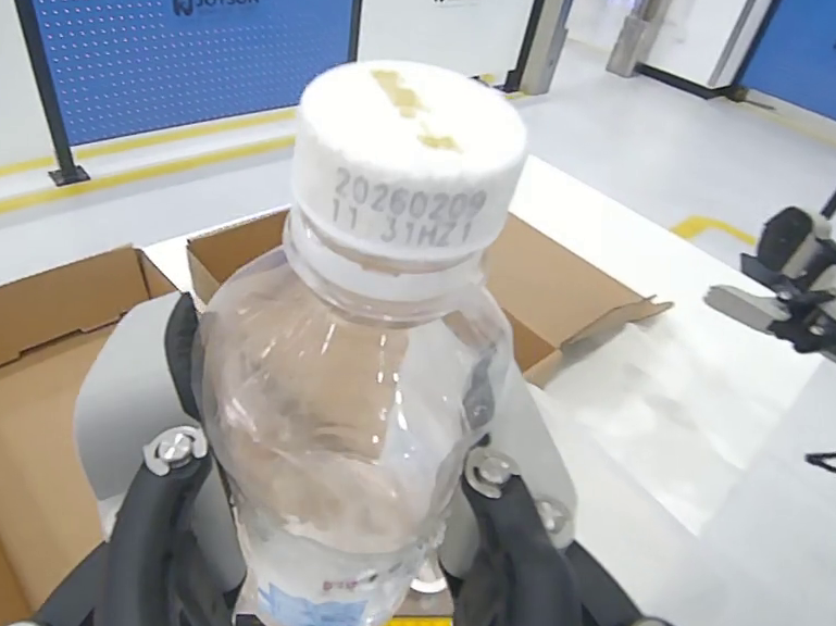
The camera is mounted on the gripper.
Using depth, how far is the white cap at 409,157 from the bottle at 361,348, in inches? around 1.3 inches
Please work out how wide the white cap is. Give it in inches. around 1.2 inches
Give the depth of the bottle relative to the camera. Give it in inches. around 3.5 inches
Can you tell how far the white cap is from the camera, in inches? around 2.7 inches
